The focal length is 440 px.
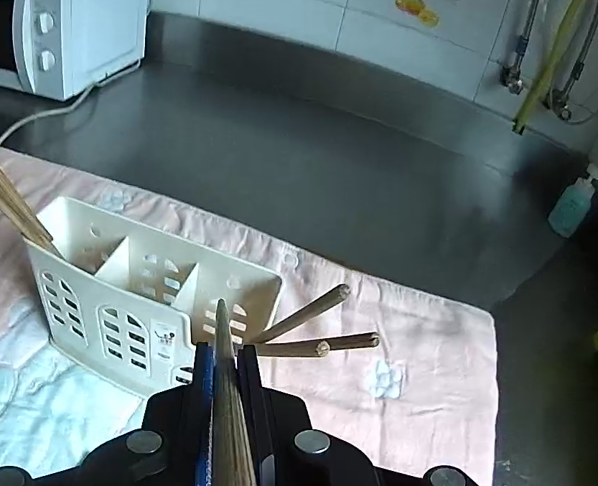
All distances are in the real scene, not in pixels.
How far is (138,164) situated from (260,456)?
2.041ft

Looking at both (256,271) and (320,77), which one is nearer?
(256,271)

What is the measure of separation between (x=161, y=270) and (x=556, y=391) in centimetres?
52.8

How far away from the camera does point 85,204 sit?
1.057 ft

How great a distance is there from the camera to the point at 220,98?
0.870 m

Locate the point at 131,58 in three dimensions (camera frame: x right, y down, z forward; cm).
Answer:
(-36.2, -42.0, 88.1)

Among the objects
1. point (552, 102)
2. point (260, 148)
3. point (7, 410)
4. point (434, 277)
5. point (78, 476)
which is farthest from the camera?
point (552, 102)

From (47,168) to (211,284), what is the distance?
15.52 inches

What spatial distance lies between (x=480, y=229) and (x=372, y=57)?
444 mm

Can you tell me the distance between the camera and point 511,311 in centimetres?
60.5

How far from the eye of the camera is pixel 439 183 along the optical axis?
0.828 metres

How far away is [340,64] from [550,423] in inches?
31.40

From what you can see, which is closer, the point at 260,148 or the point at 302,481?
the point at 302,481

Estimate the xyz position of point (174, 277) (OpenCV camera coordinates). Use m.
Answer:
(-0.099, 0.028, 0.344)

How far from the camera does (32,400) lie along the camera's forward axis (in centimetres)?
32.3

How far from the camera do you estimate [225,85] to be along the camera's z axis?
0.930 meters

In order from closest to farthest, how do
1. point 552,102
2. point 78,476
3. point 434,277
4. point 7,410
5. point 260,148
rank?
point 78,476 → point 7,410 → point 434,277 → point 260,148 → point 552,102

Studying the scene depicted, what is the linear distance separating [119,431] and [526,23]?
99.7cm

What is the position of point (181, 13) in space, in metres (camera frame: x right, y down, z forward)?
(-0.258, -0.548, 0.924)

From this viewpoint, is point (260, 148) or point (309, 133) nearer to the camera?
point (260, 148)

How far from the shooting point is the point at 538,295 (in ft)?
2.136

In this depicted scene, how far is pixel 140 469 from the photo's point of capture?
0.068 metres

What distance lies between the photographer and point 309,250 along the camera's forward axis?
579 mm
